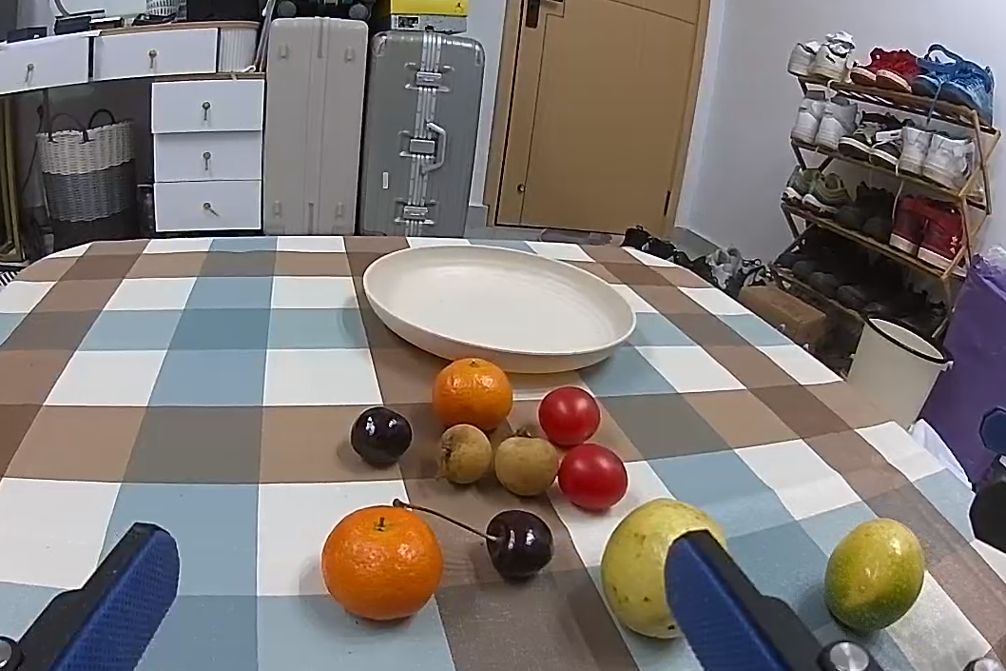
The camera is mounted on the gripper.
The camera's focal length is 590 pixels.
the orange near (x=380, y=560) - width (centimeters): 4.1
the dark cherry near (x=380, y=435) breadth (centimeters): 2.7
the orange near (x=380, y=560)-the dark cherry near (x=380, y=435) closer to camera: orange
the plate near (x=518, y=310) distance from lens (centimeters): 44.4
